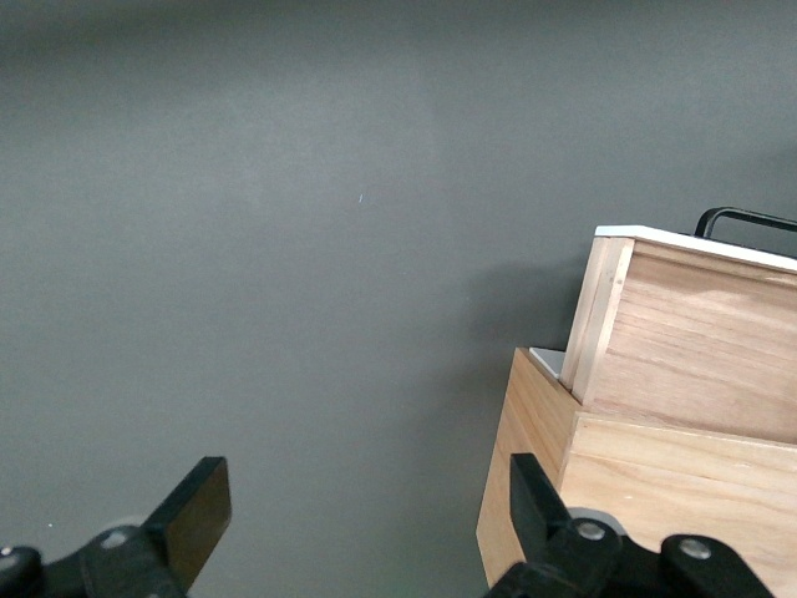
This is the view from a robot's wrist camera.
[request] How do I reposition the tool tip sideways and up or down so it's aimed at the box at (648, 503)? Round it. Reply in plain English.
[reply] 21 centimeters right and 12 centimeters down, then it's aligned.
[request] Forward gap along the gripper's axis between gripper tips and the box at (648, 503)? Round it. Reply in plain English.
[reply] 22 centimeters from the fingertips.
